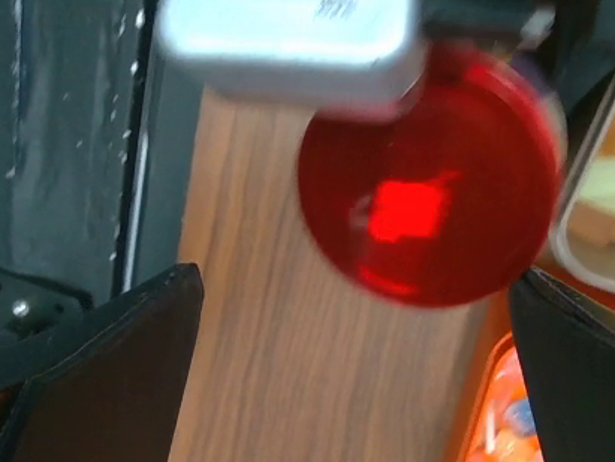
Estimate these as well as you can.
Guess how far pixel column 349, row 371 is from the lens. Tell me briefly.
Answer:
Looks like 323mm.
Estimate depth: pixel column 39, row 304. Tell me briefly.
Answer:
The camera is 353mm from pixel column 39, row 304.
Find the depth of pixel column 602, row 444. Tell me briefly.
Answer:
Depth: 93mm.
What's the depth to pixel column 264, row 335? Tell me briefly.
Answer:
Pixel column 264, row 335 sits about 330mm away.
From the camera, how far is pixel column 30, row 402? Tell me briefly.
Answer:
79mm or so.
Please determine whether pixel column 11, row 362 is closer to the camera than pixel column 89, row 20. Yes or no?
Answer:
Yes
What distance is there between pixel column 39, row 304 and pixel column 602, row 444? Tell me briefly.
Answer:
Just about 329mm.
